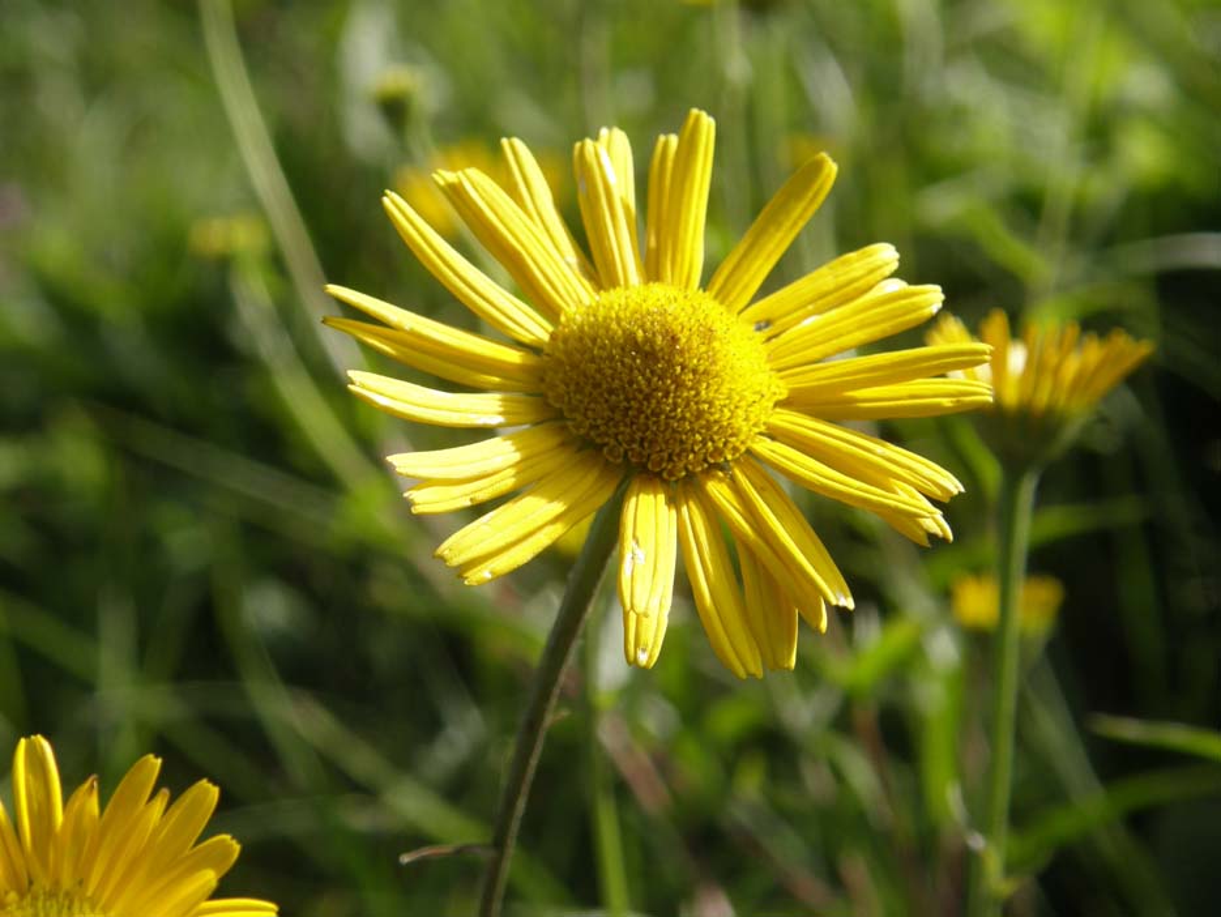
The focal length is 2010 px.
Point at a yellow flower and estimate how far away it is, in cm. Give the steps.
Pixel: (662, 388)
Endpoints: (333, 289), (944, 498)
Span in pixels = sqrt((944 - 333)^2 + (498 - 289)^2) = 646 px
True span ≈ 4.3 cm
Depth = focal length * true span / span in pixels = 2010 * 4.3 / 646 = 13.4 cm
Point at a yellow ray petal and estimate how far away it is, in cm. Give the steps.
Pixel: (440, 348)
Endpoints: (328, 316), (539, 382)
Span in pixels = sqrt((539 - 328)^2 + (382 - 316)^2) = 221 px
True span ≈ 1.5 cm
Depth = focal length * true span / span in pixels = 2010 * 1.5 / 221 = 13.6 cm
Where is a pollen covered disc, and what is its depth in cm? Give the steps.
Pixel: (661, 378)
Endpoints: (546, 349), (771, 406)
Span in pixels = sqrt((771 - 546)^2 + (406 - 349)^2) = 232 px
True span ≈ 1.6 cm
Depth = focal length * true span / span in pixels = 2010 * 1.6 / 232 = 13.9 cm
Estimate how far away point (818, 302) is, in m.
0.14
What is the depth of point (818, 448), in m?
0.13
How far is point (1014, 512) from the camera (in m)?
0.15
